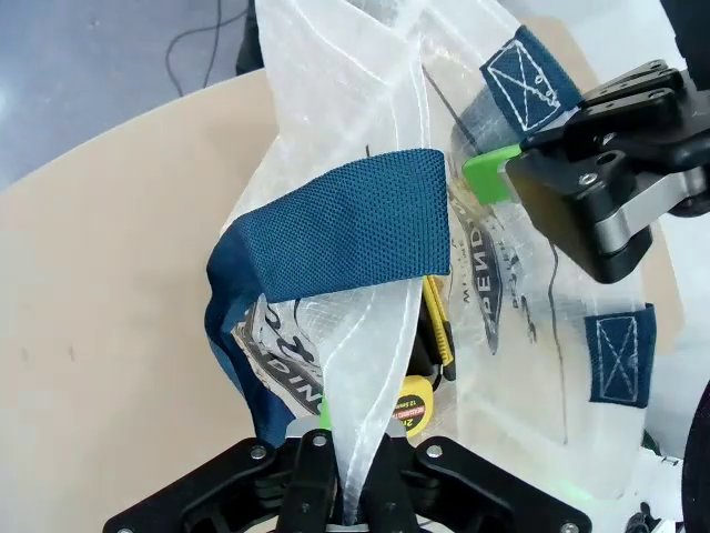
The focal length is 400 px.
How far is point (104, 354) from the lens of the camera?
33.4 cm

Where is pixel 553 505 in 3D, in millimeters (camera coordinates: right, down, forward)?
(42, 49, 73)

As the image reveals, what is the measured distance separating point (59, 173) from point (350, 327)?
0.406m

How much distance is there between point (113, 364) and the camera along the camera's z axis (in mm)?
336

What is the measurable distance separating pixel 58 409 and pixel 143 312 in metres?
0.147

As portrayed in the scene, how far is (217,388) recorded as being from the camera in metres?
0.360

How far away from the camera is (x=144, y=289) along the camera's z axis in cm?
34.8

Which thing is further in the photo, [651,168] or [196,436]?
[196,436]

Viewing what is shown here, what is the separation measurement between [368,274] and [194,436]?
1.104ft

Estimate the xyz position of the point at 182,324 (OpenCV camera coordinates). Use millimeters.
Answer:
(-173, 36, 356)

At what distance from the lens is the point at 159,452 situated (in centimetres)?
34.0

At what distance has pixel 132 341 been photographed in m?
0.343

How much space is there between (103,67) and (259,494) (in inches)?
63.21

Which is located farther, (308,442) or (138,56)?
(138,56)

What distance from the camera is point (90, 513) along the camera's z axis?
0.312 metres

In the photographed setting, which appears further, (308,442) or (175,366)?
(175,366)

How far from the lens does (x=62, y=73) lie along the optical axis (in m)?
1.035
